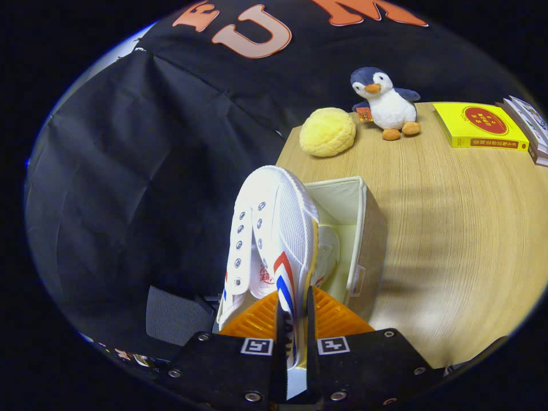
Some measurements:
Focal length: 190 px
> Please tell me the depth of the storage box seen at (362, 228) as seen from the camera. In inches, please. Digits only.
6.8
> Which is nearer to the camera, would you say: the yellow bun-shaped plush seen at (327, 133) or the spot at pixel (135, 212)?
yellow bun-shaped plush seen at (327, 133)
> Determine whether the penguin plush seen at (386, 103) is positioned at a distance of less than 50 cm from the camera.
yes
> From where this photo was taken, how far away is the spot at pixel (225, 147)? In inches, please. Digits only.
36.3
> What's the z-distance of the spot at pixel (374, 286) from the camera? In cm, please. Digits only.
22.3
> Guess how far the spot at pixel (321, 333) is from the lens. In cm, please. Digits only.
7.3
